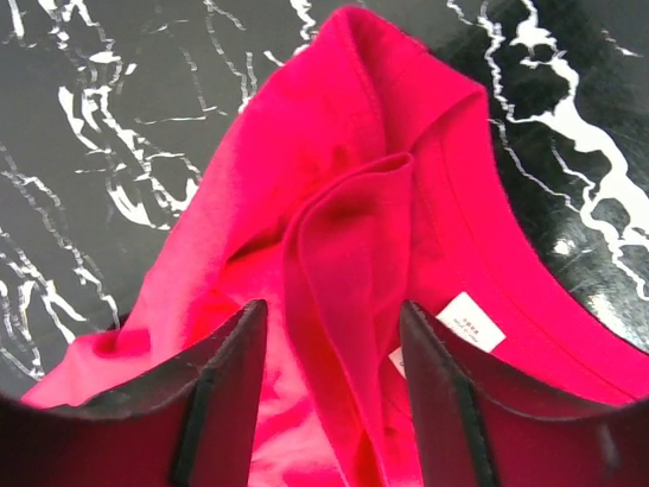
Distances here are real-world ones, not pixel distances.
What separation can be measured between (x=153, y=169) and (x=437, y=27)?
14.0 cm

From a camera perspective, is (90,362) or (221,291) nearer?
(221,291)

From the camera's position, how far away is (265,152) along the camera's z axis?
16.2 centimetres

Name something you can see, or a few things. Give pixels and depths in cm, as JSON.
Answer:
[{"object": "tiny white tag", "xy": [470, 322], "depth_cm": 17.6}]

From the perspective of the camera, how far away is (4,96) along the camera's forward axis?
248mm

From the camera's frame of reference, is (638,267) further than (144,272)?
No

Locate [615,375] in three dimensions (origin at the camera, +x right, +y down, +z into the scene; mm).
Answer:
(105, 48, 162)

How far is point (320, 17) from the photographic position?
174 millimetres

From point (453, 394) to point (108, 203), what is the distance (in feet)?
0.690

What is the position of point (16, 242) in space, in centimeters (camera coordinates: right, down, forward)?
(-18.1, 0.0, 27.5)

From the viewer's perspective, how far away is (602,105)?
146 mm

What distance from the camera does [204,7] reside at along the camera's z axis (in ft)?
0.627

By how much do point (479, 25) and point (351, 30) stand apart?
0.043 metres

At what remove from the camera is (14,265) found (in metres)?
0.280

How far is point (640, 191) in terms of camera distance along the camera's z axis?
14.8cm

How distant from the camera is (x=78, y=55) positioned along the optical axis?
0.222 m

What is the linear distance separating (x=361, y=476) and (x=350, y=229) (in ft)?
0.299
